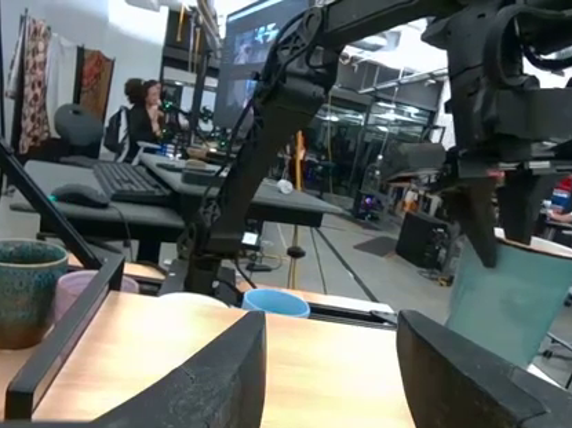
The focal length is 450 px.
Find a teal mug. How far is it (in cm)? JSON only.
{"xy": [17, 267], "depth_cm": 47.4}
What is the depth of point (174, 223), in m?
1.03
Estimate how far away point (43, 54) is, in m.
3.39
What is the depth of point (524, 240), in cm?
36.5
